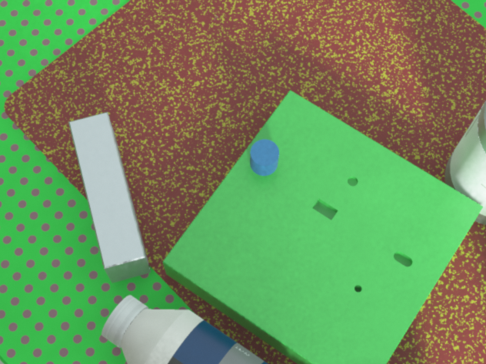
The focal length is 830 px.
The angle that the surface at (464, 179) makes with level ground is 90 degrees.
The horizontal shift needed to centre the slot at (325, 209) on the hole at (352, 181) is 3 cm.
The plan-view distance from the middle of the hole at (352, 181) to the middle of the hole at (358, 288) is 7 cm.
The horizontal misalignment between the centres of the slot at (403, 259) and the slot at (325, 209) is 6 cm.
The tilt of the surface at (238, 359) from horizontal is 39 degrees.
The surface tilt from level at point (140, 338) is 35 degrees.
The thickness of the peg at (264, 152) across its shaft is 2 cm.
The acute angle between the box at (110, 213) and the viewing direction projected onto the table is 18 degrees.
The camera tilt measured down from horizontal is 69 degrees.
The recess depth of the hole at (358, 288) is 1 cm.
